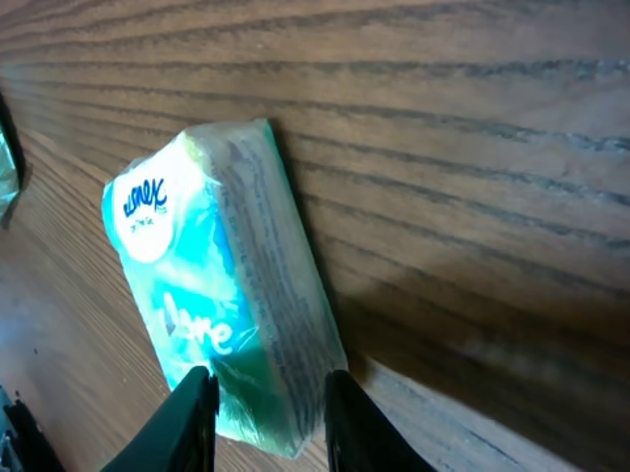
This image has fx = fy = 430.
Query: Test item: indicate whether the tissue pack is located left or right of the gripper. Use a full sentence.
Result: Compared with the jaws, the tissue pack is off to the left.
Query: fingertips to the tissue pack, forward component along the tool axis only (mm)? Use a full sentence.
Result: Projected onto the approach axis, the distance from the fingertips to the tissue pack comes to 5 millimeters.
